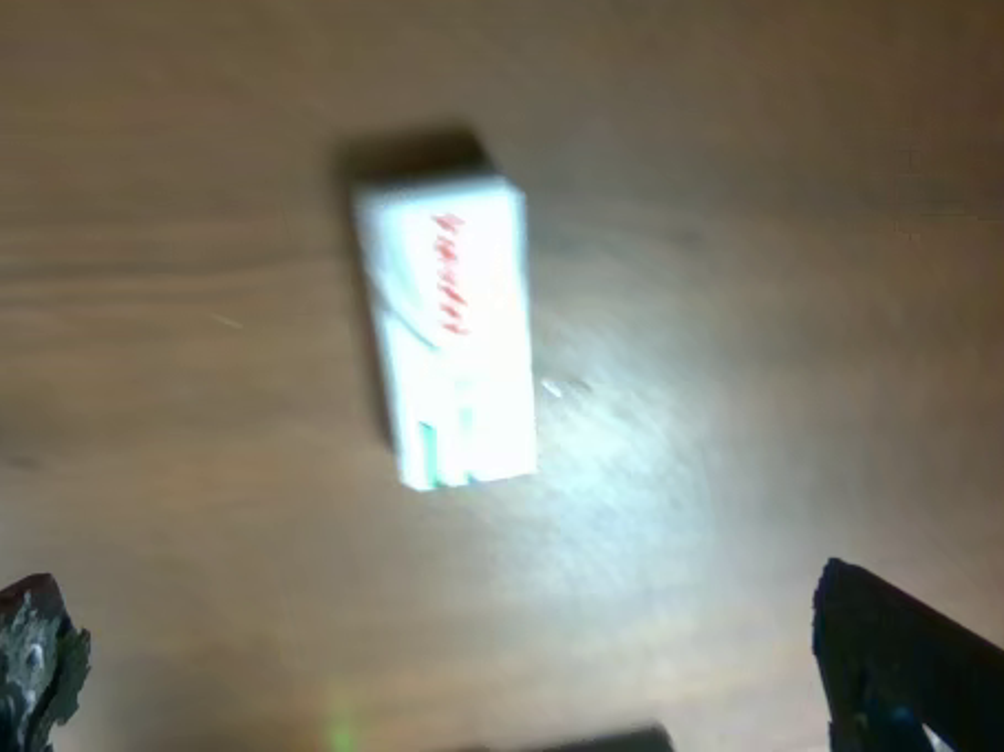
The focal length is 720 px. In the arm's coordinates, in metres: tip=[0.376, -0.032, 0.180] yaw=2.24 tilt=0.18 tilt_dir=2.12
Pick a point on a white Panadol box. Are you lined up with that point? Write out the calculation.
White Panadol box: pixel (442, 223)
Spot straight below the gripper: (325, 226)
Gap right in the image: about 0.038 m
Gap up in the image: about 0.007 m
Image right, in the arm's axes = (cos(yaw), sin(yaw)) = (cos(2.24), sin(2.24)) = (-0.620, 0.784)
Image up, in the arm's axes = (-sin(yaw), cos(yaw)) = (-0.784, -0.620)
Move = gap right * image right + gap up * image up = 0.038 * (-0.620, 0.784) + 0.007 * (-0.784, -0.620) = (-0.029, 0.025) m
New position = tip + move = (0.376, -0.032) + (-0.029, 0.025) = (0.347, -0.007) m
Length of the move = sqrt((-0.029)^2 + 0.025^2) = 0.038 m
Lined up (within 0.02 m)? 0.038 >= 0.02, so no
